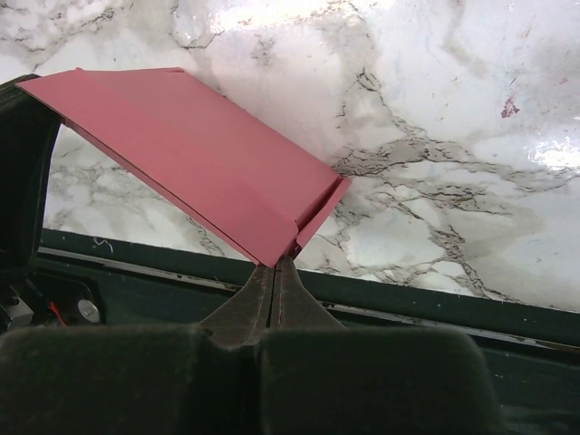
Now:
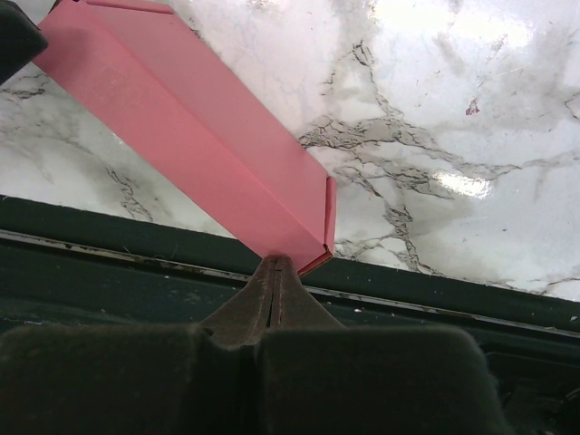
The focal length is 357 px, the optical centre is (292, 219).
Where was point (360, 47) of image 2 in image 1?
[363, 75]
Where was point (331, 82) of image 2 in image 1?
[343, 114]
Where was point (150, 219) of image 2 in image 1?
[222, 254]
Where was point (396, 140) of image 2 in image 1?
[424, 158]
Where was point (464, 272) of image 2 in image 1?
[549, 298]
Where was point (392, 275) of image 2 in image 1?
[458, 301]
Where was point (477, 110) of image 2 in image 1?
[515, 109]
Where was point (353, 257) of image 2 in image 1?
[406, 283]
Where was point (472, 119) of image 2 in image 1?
[512, 121]
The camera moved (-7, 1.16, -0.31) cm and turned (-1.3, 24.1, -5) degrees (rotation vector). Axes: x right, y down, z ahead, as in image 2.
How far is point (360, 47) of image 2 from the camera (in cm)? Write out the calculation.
In image 1: (363, 75)
Lens distortion: small
Without the rotation = (363, 75) rotated by (1.3, -24.1, 5) degrees = (224, 66)
Shift in x = 224 - 360 = -136 px
Pixels from centre = 224 - 292 = -68 px
Depth = (focal length × move right - pixels from centre × move ahead) / shift = (357 × (-7) - (-68) × (-0.31)) / (-136) = (-2499 - 21.08) / (-136) = -2520.08 / (-136) = 18.5 cm
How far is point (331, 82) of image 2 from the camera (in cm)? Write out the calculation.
In image 1: (343, 114)
Lens distortion: small
Without the rotation = (343, 114) rotated by (1.3, -24.1, 5) degrees = (200, 101)
Shift in x = 200 - 331 = -131 px
Pixels from centre = 200 - 292 = -92 px
Depth = (focal length × move right - pixels from centre × move ahead) / shift = (357 × (-7) - (-92) × (-0.31)) / (-131) = (-2499 - 28.52) / (-131) = -2527.52 / (-131) = 19.3 cm
